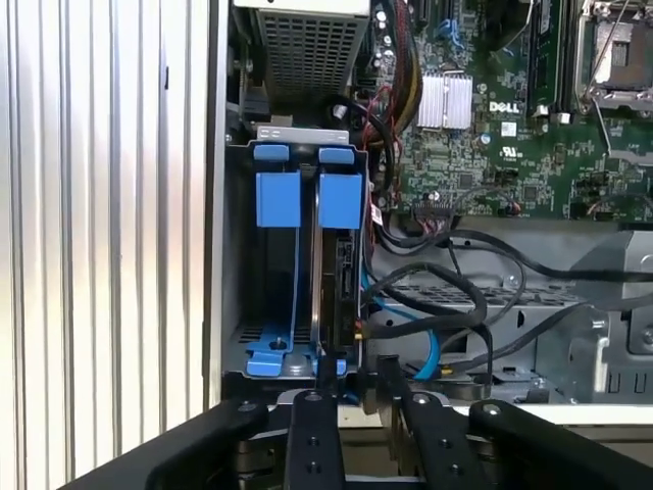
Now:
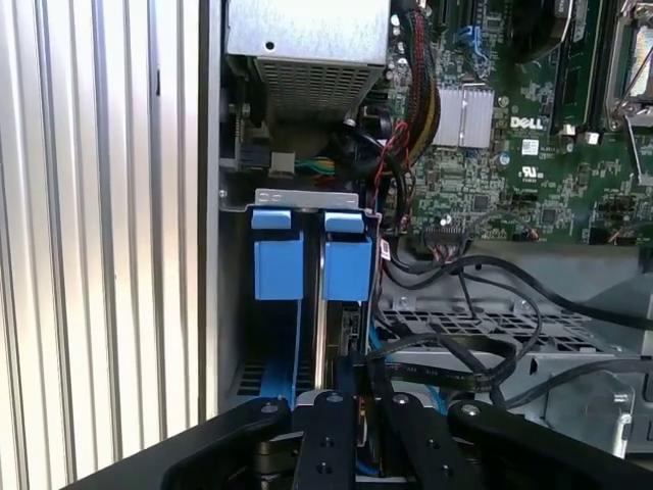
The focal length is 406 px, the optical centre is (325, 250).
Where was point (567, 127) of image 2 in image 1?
[541, 107]
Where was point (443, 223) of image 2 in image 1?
[431, 198]
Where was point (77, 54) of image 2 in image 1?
[94, 50]
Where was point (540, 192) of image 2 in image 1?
[520, 170]
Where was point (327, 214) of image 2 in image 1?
[320, 149]
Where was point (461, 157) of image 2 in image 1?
[446, 138]
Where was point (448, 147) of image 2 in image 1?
[433, 128]
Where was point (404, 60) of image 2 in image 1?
[390, 51]
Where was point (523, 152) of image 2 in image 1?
[503, 134]
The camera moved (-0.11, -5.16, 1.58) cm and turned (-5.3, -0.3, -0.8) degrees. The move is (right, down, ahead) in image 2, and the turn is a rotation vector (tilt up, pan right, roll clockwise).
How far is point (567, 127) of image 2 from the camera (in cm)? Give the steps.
Match in image 1: (541, 107)
Lens distortion: small
Corrected for the turn = (541, 107) rotated by (5.3, 0.3, 0.8) degrees = (554, 66)
Shift in y = 66 − 127 = -61 px
Pixels from centre = 66 − 250 = -184 px
Depth = (focal length × move down − pixels from centre × move ahead) / shift = (406 × (-5.16) − (-184) × 1.58) / (-61) = (-2094.96 − (-290.72)) / (-61) = -1804.24 / (-61) = 29.6 cm
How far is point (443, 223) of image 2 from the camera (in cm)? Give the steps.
Match in image 1: (431, 198)
Lens distortion: small
Corrected for the turn = (431, 198) rotated by (5.3, 0.3, 0.8) degrees = (436, 161)
Shift in y = 161 − 223 = -62 px
Pixels from centre = 161 − 250 = -89 px
Depth = (focal length × move down − pixels from centre × move ahead) / shift = (406 × (-5.16) − (-89) × 1.58) / (-62) = (-2094.96 − (-140.62)) / (-62) = -1954.34 / (-62) = 31.5 cm
